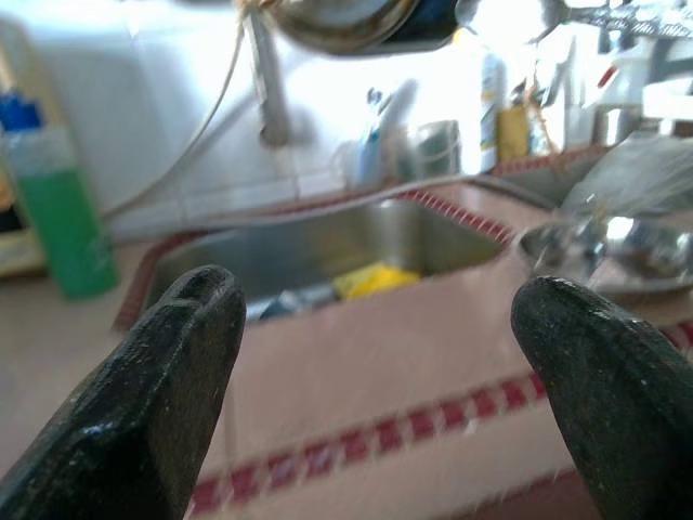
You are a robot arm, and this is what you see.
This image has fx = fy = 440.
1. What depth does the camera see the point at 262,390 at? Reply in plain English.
It's roughly 0.285 meters from the lens.
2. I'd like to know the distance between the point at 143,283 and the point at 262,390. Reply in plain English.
Approximately 0.287 meters.
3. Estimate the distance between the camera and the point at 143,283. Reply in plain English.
It's roughly 0.501 meters from the lens.
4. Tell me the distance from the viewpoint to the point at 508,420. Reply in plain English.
0.252 meters, roughly.
